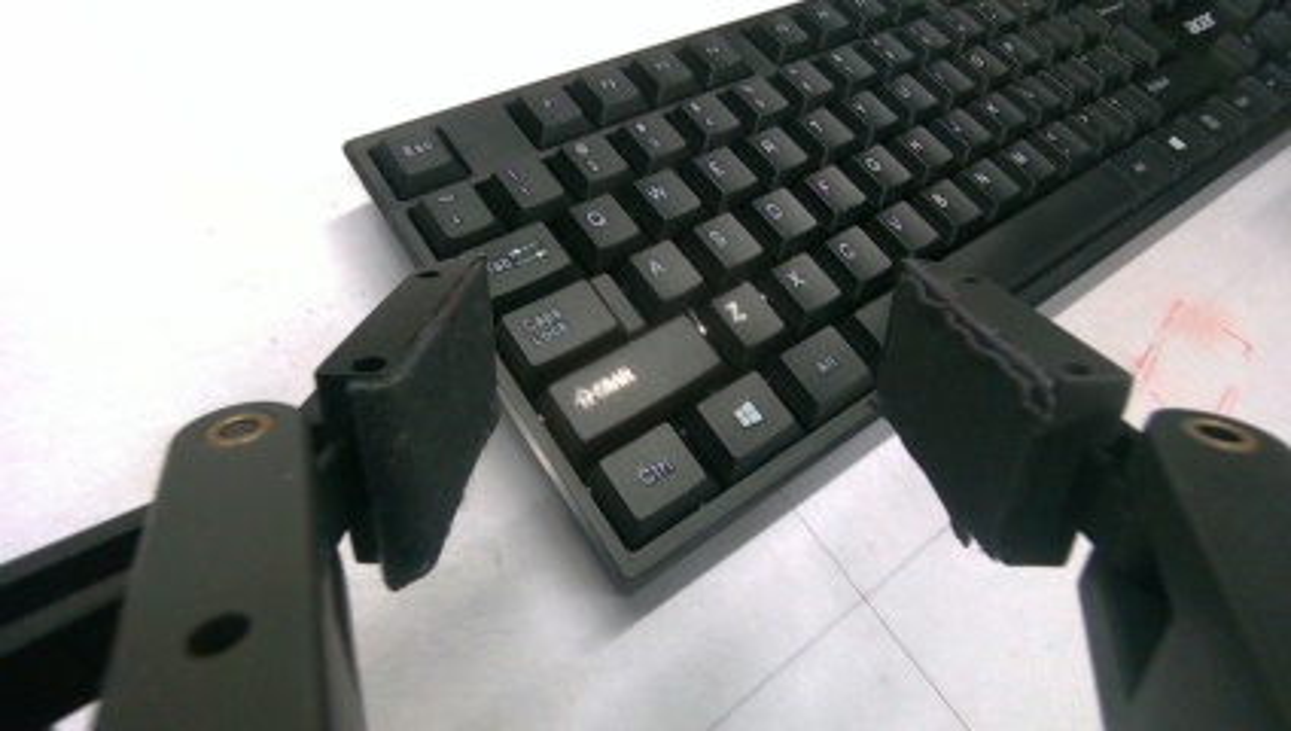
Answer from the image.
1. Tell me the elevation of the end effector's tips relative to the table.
5.0 cm
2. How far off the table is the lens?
13.8 cm
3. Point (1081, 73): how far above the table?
2.0 cm
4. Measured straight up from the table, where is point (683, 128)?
1.9 cm
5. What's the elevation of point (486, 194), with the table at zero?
1.6 cm
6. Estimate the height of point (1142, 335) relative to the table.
0.0 cm
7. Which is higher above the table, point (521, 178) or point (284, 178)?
Point (521, 178)
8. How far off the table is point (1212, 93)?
1.6 cm
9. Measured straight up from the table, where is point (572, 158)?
2.1 cm
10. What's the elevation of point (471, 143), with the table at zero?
1.8 cm
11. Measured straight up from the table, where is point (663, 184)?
2.0 cm
